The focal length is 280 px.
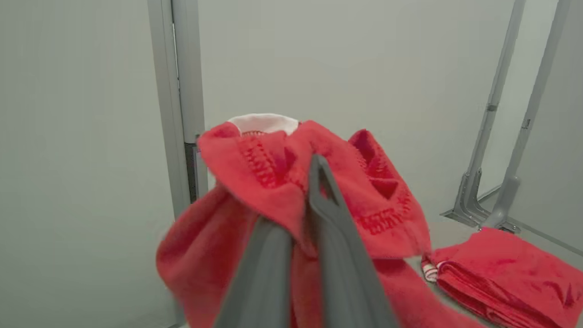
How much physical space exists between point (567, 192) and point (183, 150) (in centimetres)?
116.0

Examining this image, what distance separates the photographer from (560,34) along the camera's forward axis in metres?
0.765

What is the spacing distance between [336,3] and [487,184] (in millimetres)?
1006

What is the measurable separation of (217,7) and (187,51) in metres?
0.085

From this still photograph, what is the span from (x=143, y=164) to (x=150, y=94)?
11.6 cm

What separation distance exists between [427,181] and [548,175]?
1.370 feet

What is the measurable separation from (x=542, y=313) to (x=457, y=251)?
0.460 ft

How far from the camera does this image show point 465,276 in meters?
0.360

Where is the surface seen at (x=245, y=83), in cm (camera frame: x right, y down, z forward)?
(-8.4, -14.6, 50.6)

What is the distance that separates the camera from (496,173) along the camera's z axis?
1066mm

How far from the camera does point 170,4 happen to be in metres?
0.415

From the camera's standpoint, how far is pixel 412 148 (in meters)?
0.830

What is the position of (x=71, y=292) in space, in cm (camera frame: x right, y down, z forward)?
(-36.7, 21.4, 49.0)

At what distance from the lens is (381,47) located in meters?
0.628

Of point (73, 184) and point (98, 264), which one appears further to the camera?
point (98, 264)

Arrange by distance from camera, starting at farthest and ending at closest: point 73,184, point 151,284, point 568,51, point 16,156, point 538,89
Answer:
1. point 538,89
2. point 568,51
3. point 151,284
4. point 73,184
5. point 16,156

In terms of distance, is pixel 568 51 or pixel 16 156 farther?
pixel 568 51

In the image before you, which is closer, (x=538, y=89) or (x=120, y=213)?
(x=120, y=213)

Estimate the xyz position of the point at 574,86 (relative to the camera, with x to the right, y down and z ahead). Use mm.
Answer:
(877, -239, 767)

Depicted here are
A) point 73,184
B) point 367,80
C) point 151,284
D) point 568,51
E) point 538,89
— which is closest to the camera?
point 73,184

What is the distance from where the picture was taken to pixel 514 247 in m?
0.417

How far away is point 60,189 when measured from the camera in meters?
0.428

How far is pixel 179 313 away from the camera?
616 millimetres
